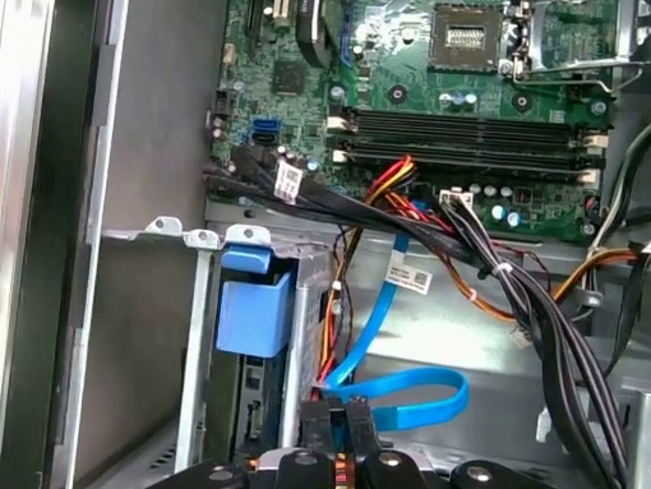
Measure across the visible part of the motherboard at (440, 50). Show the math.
Real span ≈ 24.2 cm
Endpoints: (228, 19), (617, 76)
Apparent span = √((617 − 228)² + (76 − 19)²) = 393 px
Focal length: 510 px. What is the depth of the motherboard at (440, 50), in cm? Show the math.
Distance = focal length × real span ÷ apparent span = 510 × 24.2 ÷ 393 = 31.4 cm
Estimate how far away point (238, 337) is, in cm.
18.8
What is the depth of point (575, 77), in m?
0.296
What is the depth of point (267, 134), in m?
0.328
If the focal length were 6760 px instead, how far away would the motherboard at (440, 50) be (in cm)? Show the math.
Distance = focal length × real span ÷ apparent span = 6760 × 24.2 ÷ 393 = 416.3 cm
